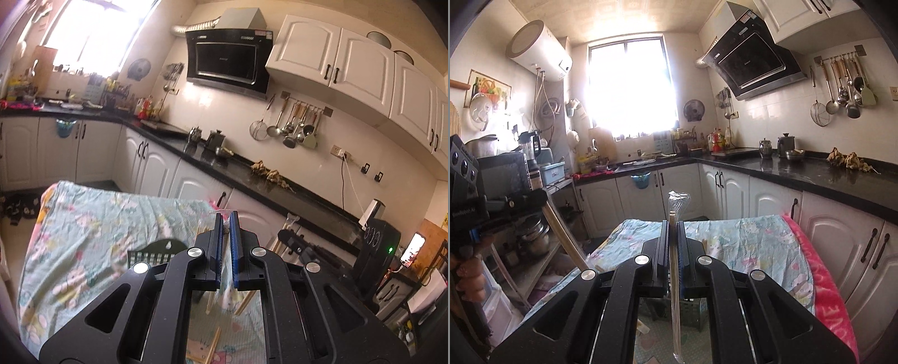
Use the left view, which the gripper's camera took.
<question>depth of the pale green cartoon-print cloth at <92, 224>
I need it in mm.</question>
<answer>414 mm</answer>
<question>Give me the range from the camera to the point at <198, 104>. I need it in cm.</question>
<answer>162.3 cm</answer>
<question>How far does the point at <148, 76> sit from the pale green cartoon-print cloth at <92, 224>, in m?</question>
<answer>2.039 m</answer>
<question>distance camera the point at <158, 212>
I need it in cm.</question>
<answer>63.7 cm</answer>
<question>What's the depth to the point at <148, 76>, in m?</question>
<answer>1.760 m</answer>
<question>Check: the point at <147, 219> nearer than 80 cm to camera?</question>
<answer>yes</answer>
